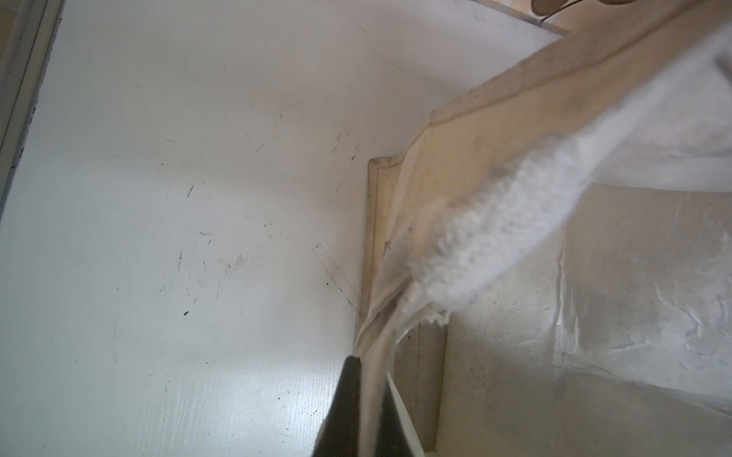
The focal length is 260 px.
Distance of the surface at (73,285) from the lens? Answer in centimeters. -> 23.9 centimeters
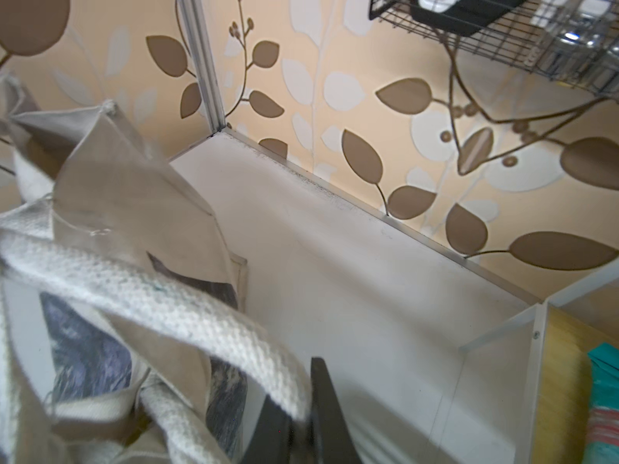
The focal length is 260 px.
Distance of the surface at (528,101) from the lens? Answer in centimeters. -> 31.6 centimeters
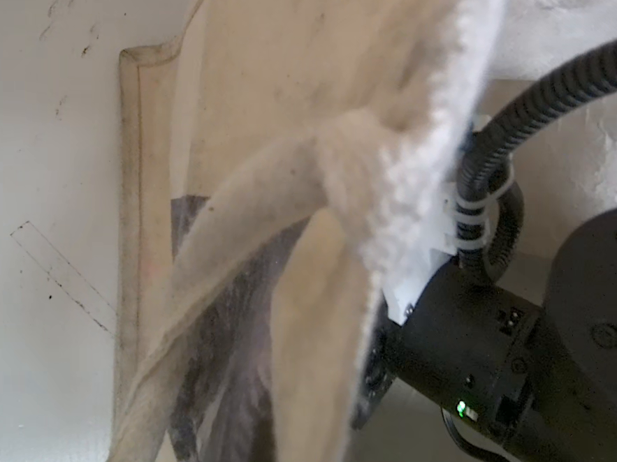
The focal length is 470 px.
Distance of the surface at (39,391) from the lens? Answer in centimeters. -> 27.1 centimeters
